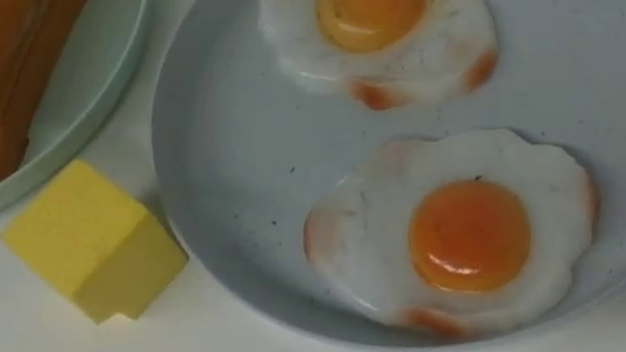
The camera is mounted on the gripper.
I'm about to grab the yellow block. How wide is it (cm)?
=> 4.8
